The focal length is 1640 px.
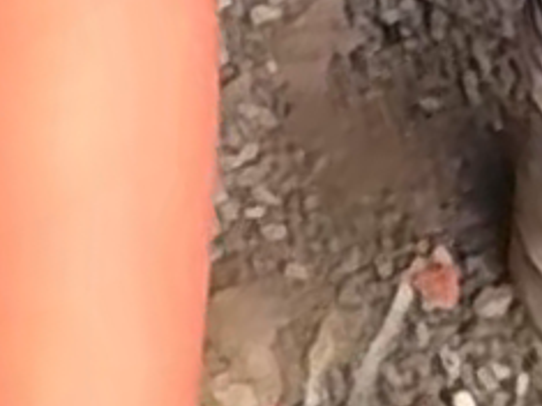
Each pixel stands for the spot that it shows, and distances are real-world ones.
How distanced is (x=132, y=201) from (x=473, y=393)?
997 mm

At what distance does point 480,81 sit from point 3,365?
126.7 cm

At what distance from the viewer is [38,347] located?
335mm

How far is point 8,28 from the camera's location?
1.179 feet

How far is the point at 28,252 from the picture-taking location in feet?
1.133

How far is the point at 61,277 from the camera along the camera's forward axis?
34.4 centimetres

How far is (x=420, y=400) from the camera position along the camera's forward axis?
1324 millimetres

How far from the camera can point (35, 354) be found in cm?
33.4

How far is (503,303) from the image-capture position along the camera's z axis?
1.375 meters

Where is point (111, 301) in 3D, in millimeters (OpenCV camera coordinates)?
(-34, 21, 350)

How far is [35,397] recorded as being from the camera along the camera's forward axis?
32.9 centimetres

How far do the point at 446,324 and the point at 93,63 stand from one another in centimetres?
103.1

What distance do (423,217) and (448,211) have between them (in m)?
0.026

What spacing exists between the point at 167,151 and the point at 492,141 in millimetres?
1161

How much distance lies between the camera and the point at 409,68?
158.6 centimetres

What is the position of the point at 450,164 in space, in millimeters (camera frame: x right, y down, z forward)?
(164, -35, 1502)

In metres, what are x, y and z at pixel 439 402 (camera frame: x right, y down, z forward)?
(0.134, 0.159, 1.320)
